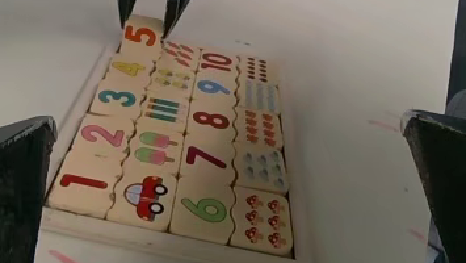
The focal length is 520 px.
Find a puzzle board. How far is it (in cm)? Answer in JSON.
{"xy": [172, 155], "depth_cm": 26.6}
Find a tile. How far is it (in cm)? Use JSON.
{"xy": [201, 216], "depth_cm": 23.3}
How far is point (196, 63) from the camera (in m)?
0.36
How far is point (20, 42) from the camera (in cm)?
33.8
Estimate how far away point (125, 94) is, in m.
0.31
